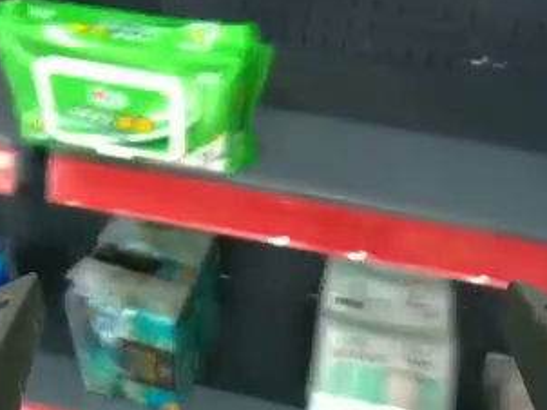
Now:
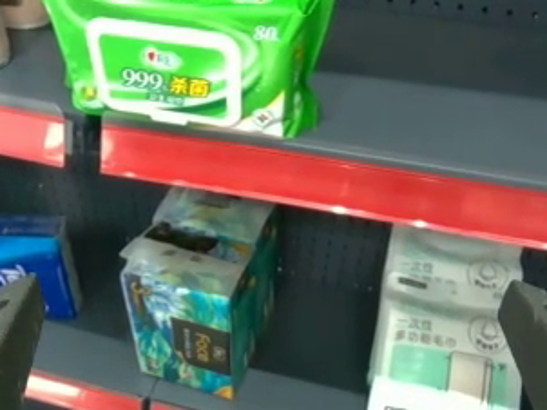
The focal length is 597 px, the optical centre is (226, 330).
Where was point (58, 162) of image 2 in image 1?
[3, 189]
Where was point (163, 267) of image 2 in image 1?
[110, 289]
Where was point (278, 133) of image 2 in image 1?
[219, 169]
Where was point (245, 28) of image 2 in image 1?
[187, 73]
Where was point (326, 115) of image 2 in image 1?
[266, 153]
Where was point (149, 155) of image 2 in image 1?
[94, 185]
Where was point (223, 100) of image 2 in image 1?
[167, 137]
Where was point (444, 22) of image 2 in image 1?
[376, 61]
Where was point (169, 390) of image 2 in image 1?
[115, 408]
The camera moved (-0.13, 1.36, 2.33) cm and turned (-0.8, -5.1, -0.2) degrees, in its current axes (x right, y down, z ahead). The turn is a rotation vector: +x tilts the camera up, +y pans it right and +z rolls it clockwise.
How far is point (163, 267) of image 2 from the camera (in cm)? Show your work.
In image 1: (110, 289)
Lens distortion: small
Without the rotation = (110, 289) rotated by (0.8, 5.1, 0.2) degrees = (164, 281)
Parallax in y = 281 − 267 = 14 px
Pixels from centre = 281 − 330 = -49 px
Depth = (focal length × move down − pixels from centre × move ahead) ÷ parallax = (597 × 1.36 − (-49) × 2.33) ÷ 14 = (811.92 − (-114.17)) ÷ 14 = 926.09 ÷ 14 = 66.1 cm
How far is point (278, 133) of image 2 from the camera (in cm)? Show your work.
In image 1: (219, 169)
Lens distortion: small
Without the rotation = (219, 169) rotated by (0.8, 5.1, 0.2) degrees = (273, 160)
Parallax in y = 160 − 133 = 27 px
Pixels from centre = 160 − 330 = -170 px
Depth = (focal length × move down − pixels from centre × move ahead) ÷ parallax = (597 × 1.36 − (-170) × 2.33) ÷ 27 = (811.92 − (-396.1)) ÷ 27 = 1208.02 ÷ 27 = 44.7 cm
